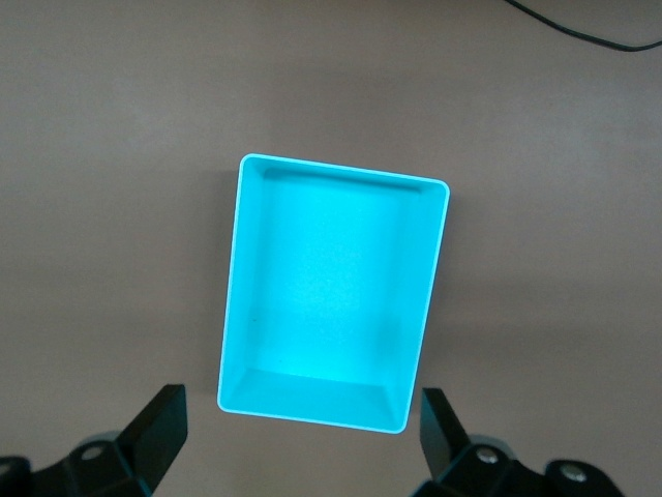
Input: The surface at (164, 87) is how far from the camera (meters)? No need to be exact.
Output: 0.53 meters.
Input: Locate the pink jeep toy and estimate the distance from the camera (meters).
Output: I can't tell, because I don't see any pink jeep toy.
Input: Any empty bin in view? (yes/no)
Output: Yes.
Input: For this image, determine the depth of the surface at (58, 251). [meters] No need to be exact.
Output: 0.56 meters.
